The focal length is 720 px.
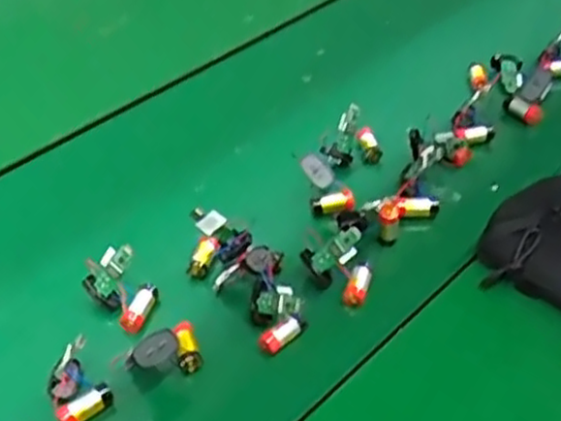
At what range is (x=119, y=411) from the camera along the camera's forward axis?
496 mm

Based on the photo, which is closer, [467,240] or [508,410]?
[508,410]

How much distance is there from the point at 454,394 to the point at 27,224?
401mm

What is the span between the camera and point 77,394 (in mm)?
489

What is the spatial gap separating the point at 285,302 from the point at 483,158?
0.297m

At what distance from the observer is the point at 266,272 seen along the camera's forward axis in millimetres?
527

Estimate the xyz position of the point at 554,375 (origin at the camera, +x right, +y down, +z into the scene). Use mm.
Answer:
(183, 110, 477)

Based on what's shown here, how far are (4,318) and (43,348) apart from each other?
0.041 m

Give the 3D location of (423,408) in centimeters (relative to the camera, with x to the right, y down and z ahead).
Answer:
(9.9, 13.7, 49.4)

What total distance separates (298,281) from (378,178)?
0.586ft

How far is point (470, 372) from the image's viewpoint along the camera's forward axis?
48.8 centimetres

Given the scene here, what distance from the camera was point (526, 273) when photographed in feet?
1.740

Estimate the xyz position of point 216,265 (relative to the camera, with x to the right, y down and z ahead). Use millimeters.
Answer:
(-52, 44, 580)

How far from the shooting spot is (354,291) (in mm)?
532

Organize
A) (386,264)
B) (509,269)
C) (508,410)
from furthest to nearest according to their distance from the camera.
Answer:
(386,264), (509,269), (508,410)

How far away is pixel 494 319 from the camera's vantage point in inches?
20.26

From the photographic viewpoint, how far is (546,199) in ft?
1.756

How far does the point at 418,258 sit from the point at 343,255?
0.107m

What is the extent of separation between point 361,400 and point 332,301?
81mm

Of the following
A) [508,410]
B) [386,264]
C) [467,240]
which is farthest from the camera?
[467,240]

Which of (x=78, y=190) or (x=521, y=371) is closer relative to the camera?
(x=521, y=371)

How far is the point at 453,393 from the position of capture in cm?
48.9
